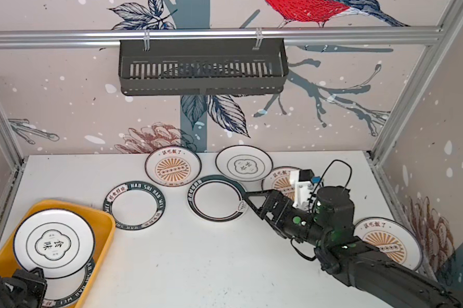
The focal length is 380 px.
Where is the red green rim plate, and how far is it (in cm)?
(214, 199), 112.0 cm
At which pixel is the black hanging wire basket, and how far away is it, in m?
(146, 66), 0.952 m
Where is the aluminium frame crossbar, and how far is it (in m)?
(133, 36), 0.942 m
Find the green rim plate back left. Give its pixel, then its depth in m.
(133, 205), 1.102 m
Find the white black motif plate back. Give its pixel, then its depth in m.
(239, 162), 1.199 m
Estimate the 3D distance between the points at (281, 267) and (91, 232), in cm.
48.2
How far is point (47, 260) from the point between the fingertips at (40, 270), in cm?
2.9
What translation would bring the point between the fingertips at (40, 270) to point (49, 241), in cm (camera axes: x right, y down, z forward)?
0.5, -5.7, 4.2
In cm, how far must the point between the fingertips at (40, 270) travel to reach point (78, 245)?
10.2
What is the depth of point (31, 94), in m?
1.09
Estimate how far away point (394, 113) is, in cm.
113.7
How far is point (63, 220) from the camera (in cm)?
91.7
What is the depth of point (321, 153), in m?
1.25
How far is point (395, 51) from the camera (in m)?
0.99
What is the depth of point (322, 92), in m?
1.10
